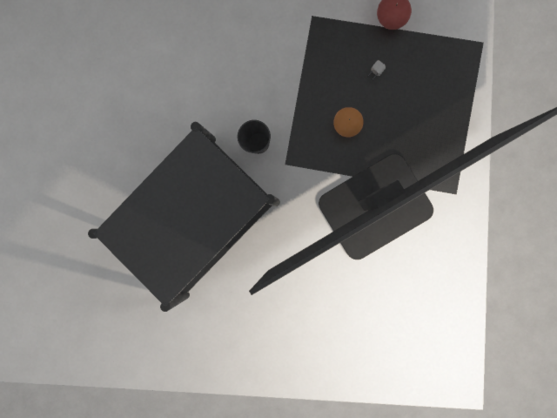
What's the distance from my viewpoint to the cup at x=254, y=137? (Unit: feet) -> 4
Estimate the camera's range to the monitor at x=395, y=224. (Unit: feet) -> 4
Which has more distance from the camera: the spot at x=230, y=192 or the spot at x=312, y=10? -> spot at x=312, y=10
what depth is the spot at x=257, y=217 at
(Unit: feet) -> 4
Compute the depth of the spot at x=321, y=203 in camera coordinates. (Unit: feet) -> 4
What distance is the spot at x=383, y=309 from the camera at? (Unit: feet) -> 4
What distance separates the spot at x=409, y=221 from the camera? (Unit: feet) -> 4
